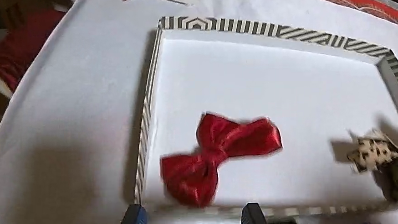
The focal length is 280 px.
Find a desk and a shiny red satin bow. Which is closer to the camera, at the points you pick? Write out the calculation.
Desk: at (85, 88), depth ≈ 29.6 cm
Shiny red satin bow: at (217, 156), depth ≈ 23.6 cm
Compare the depths: 23.6 < 29.6
Closer to the camera: shiny red satin bow
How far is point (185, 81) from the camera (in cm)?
30.5
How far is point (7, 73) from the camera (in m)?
0.730
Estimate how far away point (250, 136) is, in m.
0.241
